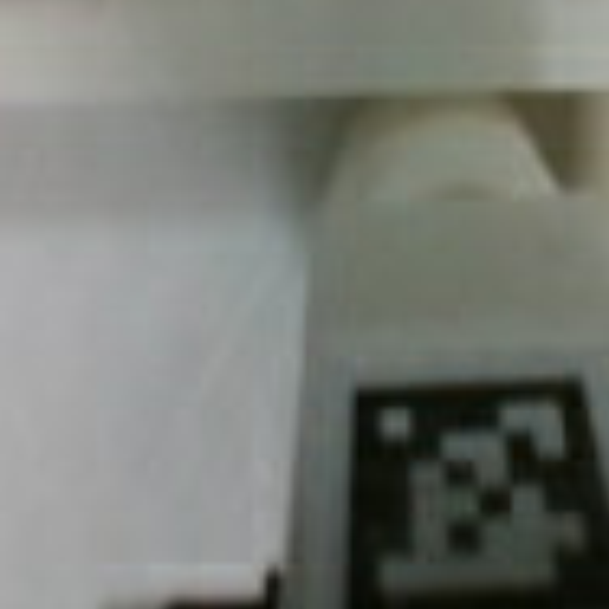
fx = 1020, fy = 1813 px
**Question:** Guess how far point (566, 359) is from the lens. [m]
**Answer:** approx. 0.079 meters

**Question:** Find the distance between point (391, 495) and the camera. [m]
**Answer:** approx. 0.072 meters

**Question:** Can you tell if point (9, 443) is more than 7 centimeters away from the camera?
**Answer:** yes

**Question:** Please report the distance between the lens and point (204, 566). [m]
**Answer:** approx. 0.153 meters

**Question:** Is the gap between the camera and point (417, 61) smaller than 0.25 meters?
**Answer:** yes

